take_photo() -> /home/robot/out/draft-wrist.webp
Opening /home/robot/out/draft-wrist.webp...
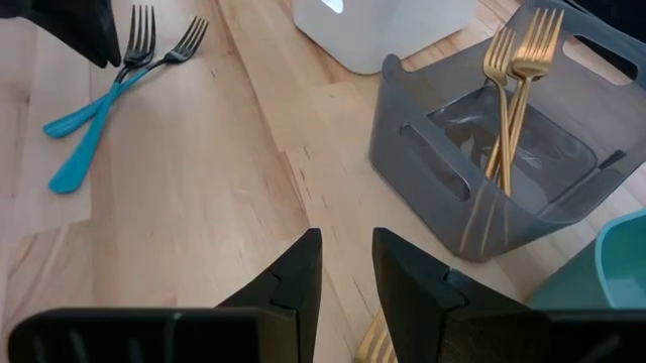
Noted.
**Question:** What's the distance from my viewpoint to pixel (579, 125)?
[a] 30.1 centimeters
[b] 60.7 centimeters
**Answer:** a

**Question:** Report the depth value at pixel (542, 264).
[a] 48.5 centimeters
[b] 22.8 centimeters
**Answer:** b

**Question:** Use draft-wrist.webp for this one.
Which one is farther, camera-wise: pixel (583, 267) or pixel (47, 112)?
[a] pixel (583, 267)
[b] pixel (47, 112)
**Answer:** b

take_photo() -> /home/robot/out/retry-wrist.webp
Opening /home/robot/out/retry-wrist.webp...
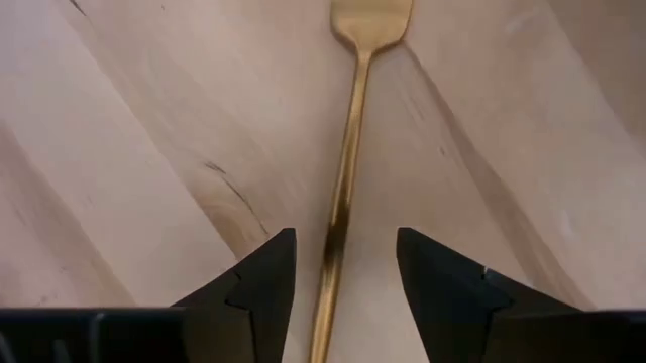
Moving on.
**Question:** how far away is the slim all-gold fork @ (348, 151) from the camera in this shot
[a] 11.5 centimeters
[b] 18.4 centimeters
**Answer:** a

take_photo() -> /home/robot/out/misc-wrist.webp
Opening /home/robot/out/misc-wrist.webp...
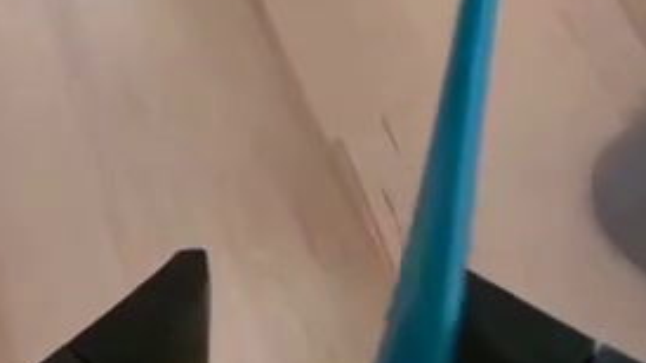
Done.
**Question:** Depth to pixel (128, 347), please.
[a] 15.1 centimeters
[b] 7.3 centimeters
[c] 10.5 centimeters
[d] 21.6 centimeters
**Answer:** b

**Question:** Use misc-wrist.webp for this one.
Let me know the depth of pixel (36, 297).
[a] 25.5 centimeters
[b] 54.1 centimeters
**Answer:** a

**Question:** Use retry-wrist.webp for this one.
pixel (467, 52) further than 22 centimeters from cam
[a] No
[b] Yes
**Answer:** a

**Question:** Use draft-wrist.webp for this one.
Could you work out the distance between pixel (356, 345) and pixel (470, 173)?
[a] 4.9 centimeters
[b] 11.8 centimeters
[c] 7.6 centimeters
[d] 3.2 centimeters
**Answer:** b

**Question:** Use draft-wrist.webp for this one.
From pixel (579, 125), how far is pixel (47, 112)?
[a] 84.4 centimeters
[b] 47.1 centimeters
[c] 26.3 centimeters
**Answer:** b

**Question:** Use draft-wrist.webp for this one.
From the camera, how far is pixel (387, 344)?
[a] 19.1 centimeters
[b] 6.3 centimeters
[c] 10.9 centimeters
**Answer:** a

